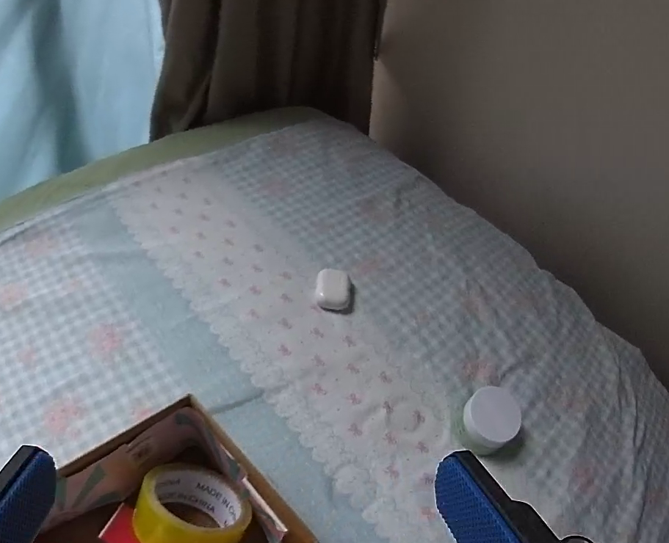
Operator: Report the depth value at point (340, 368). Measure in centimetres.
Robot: ~50.9 centimetres.
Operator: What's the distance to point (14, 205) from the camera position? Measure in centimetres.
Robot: ~58.6 centimetres.
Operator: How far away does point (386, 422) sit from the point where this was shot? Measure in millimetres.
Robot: ~476 millimetres.
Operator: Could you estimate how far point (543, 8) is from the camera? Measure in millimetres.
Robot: ~647 millimetres.
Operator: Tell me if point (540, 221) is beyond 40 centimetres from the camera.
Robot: Yes.
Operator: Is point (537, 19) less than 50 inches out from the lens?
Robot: Yes.
